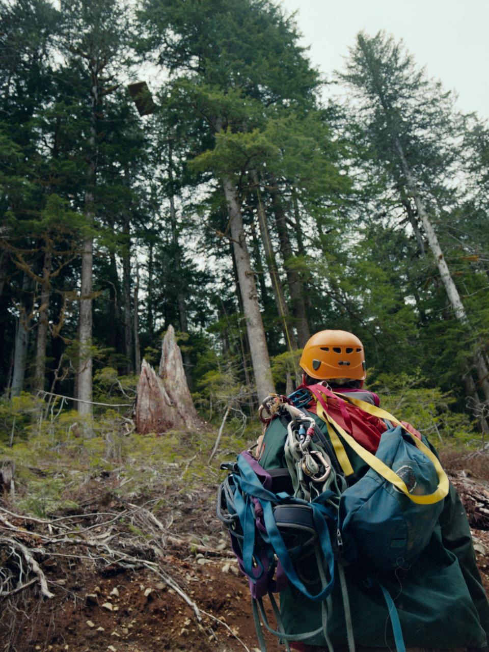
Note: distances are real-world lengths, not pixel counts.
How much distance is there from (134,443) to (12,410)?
5.62m

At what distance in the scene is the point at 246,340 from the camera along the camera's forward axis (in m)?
18.9

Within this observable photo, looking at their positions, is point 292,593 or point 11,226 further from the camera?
point 11,226

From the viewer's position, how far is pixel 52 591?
3484mm

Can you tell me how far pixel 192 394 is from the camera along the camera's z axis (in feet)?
44.6

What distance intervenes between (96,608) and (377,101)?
22535mm

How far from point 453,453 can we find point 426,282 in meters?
13.3

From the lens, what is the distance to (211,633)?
3.58 m

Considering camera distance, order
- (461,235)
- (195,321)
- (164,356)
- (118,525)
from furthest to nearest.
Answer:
1. (195,321)
2. (461,235)
3. (164,356)
4. (118,525)

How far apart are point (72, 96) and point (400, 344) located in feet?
56.2

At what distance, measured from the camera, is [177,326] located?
22.8 metres

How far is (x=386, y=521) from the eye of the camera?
174 cm

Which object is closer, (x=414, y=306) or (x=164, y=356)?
(x=164, y=356)

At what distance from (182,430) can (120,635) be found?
296 inches

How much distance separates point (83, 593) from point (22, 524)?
0.94m

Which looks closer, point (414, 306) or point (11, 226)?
point (11, 226)

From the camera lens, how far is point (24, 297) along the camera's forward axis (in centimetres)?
1778

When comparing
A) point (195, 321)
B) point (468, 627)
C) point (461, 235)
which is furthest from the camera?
point (195, 321)

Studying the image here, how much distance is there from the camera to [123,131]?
840 inches

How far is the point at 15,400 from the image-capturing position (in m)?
12.7

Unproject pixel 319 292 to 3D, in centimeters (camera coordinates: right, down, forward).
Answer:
(254, -116, 1525)

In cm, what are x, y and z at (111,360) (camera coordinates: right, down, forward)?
(-534, 138, 1794)

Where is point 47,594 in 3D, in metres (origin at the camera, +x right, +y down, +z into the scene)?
(-1.49, 2.03, 3.38)
